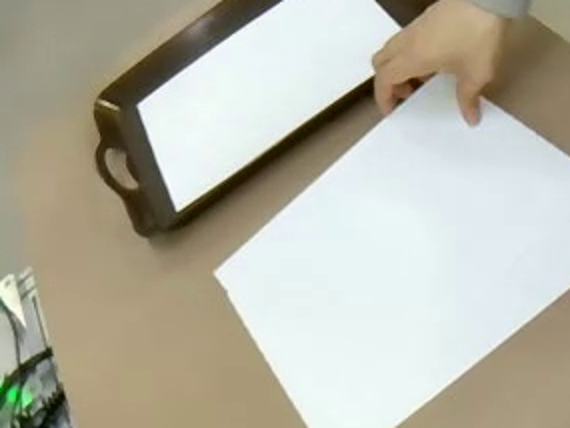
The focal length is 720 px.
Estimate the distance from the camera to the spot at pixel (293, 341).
approx. 59.8cm
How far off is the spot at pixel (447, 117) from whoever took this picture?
approx. 65.3cm
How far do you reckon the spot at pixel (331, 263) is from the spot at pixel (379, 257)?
approx. 4.5cm
